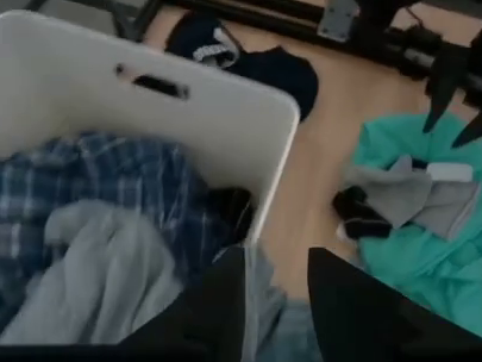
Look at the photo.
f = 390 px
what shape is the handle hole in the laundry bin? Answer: it's a long, narrow slot with rounded ends.
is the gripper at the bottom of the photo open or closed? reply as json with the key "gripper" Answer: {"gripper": "open"}
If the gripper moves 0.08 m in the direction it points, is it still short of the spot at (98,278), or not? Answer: yes
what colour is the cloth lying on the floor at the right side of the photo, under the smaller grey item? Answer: teal green
